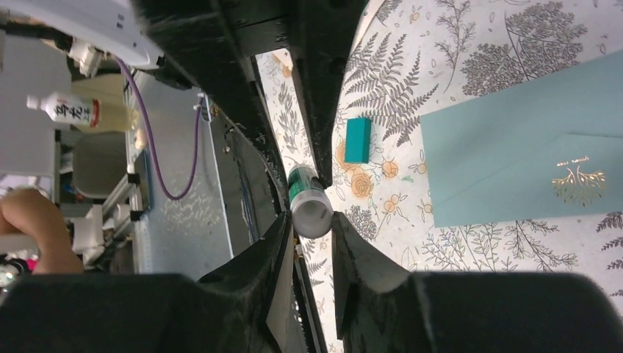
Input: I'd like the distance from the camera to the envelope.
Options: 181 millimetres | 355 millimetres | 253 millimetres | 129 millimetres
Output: 253 millimetres
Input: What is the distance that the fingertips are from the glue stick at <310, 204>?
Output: 12 millimetres
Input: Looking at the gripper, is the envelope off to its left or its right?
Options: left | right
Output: right
